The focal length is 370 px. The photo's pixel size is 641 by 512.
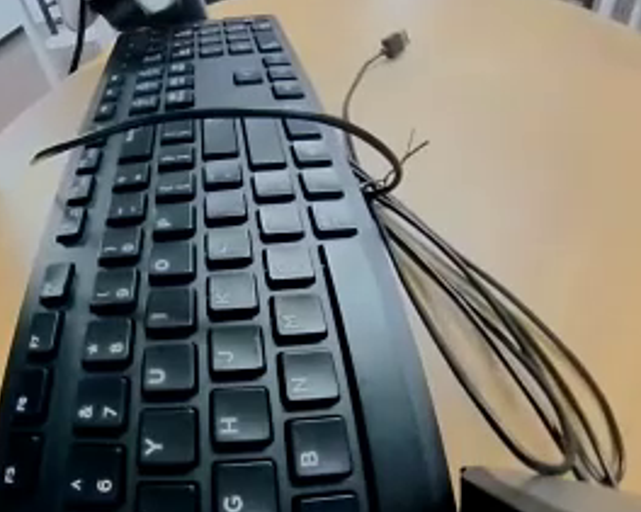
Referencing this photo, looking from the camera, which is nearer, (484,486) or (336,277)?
(484,486)

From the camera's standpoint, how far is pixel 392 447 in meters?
0.097

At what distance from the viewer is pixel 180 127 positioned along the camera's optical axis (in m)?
0.150

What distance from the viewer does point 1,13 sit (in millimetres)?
2184

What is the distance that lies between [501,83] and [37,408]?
13.28 inches

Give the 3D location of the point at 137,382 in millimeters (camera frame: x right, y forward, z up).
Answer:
(-52, 92, -37)

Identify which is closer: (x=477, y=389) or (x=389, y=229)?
(x=477, y=389)

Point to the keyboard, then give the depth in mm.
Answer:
(214, 416), 92 mm

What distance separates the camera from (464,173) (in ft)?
0.638

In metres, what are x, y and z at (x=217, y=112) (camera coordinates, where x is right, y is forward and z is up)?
(-0.044, 0.157, 0.066)

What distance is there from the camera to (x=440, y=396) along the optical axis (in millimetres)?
120

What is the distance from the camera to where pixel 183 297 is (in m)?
0.107

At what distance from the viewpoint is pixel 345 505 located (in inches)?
3.35

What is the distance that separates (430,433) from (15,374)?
12.9 centimetres

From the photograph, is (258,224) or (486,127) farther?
(486,127)

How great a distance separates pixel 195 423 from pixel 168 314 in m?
0.034

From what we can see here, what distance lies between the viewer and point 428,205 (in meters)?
0.178

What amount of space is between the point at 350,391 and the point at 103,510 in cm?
7.8
